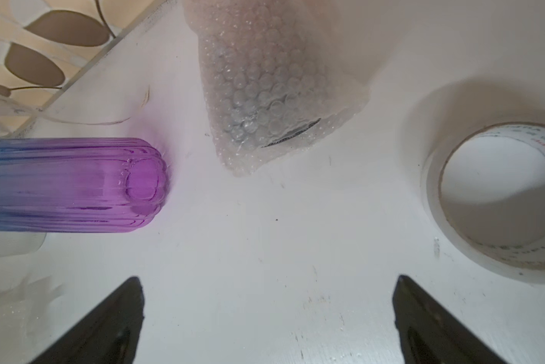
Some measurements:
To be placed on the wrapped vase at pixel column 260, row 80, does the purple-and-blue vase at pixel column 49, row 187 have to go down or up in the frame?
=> up
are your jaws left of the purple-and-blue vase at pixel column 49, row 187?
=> no
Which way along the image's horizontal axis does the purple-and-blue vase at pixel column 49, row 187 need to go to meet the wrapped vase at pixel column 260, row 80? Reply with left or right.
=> right
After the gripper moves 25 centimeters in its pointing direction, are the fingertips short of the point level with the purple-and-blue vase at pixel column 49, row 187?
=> no
